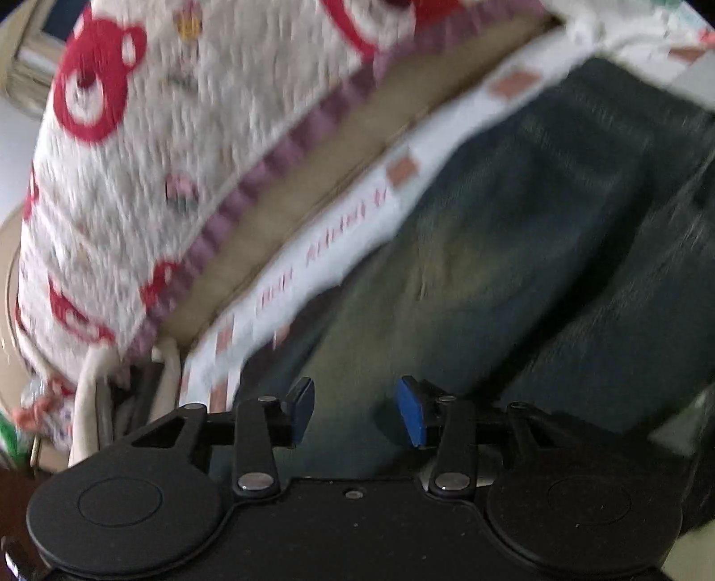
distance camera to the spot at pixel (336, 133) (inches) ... 16.9
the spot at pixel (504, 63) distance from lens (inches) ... 13.0
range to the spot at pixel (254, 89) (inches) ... 14.1
